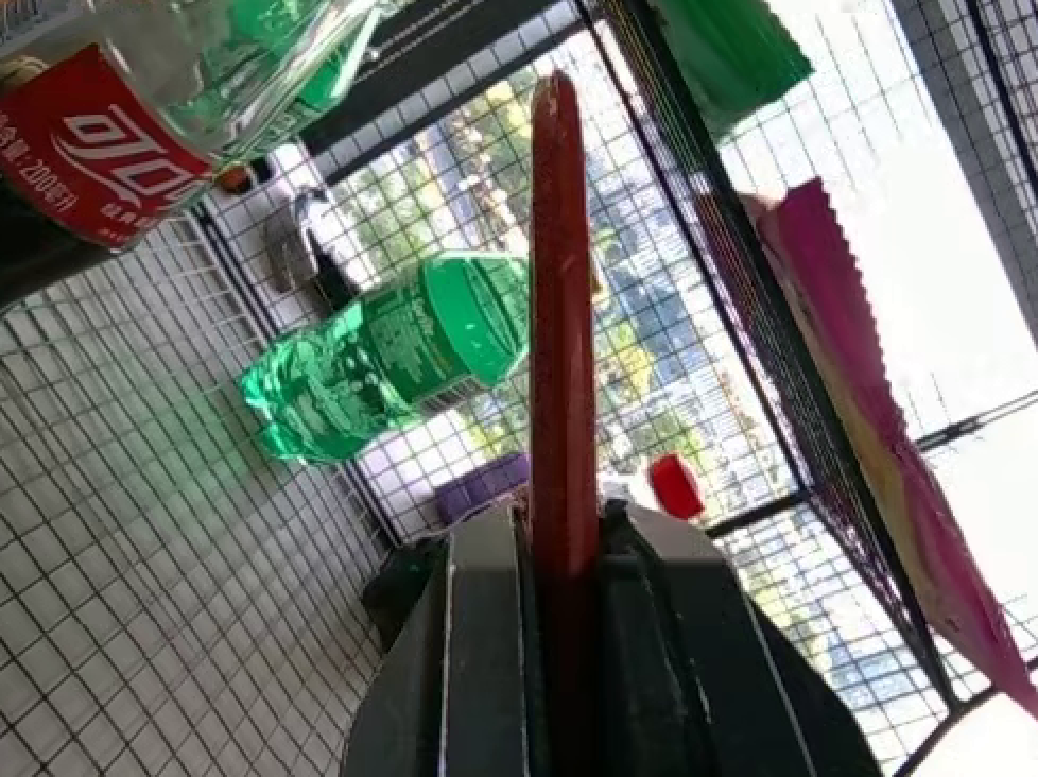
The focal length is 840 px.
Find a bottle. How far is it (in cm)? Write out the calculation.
Position in the image: (425, 342)
Edges: (365, 296), (425, 417)
Apparent span = sqrt((425 - 365)^2 + (417 - 296)^2) = 135 px
Actual span: about 5.7 cm
Depth = focal length * actual span / apparent span = 840 * 5.7 / 135 = 35.5 cm
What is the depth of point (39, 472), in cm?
25.1
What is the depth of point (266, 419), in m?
0.370
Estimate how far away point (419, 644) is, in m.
0.071
